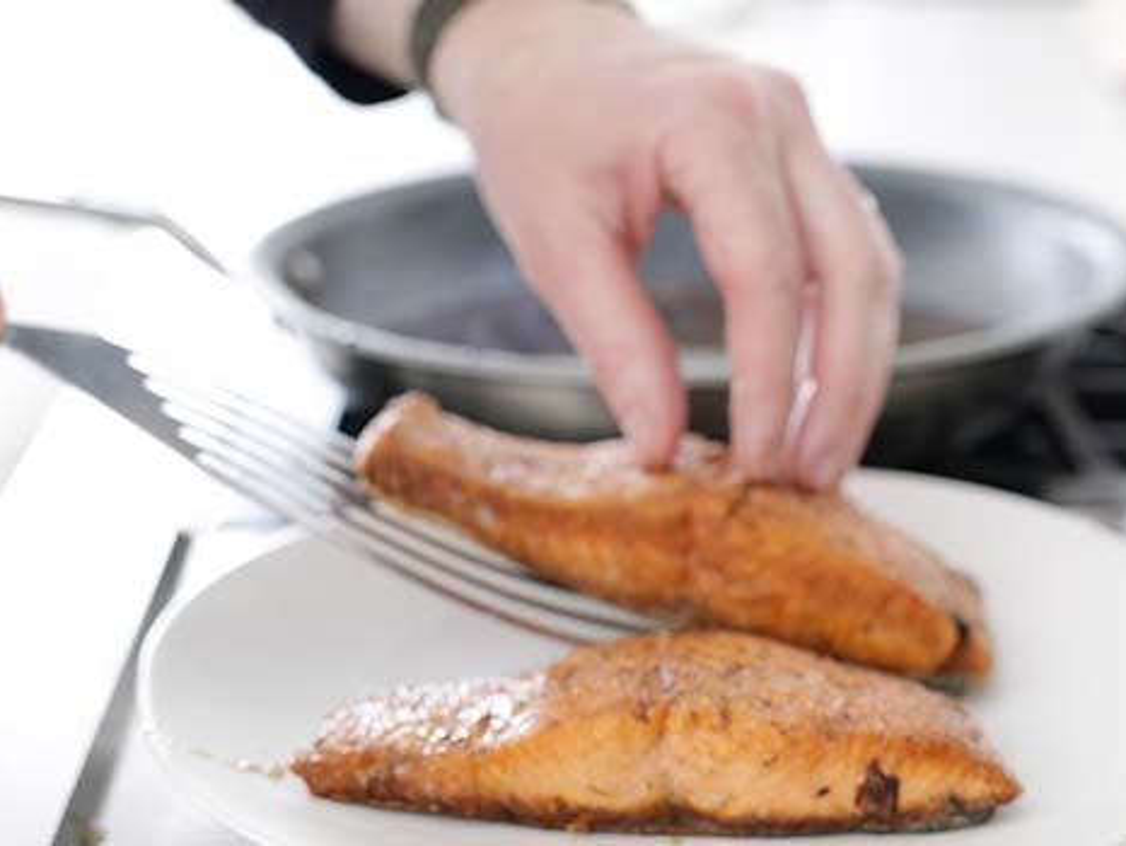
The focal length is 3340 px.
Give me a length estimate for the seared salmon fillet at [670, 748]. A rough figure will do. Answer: around 15 centimeters
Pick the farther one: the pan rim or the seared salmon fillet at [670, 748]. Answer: the pan rim
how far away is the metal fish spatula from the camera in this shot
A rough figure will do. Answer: around 82 centimeters
